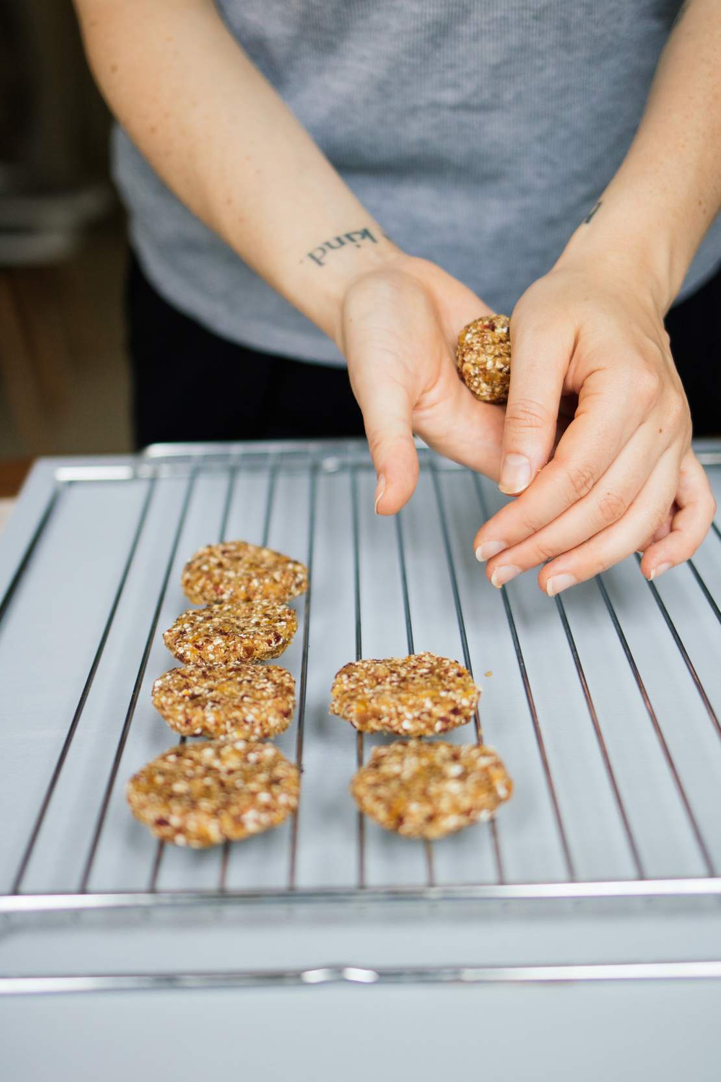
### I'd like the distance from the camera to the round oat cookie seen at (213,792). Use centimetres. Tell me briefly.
Roughly 57.2 cm from the viewpoint.

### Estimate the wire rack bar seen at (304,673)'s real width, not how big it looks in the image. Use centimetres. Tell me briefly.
Approximately 0.3 cm.

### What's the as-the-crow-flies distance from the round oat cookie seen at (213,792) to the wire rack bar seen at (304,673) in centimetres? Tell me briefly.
Roughly 8.1 cm in a straight line.

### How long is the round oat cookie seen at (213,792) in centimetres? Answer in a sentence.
I make the round oat cookie seen at (213,792) about 6.8 cm.

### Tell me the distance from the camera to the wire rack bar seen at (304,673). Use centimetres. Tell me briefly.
That's 63.4 cm.

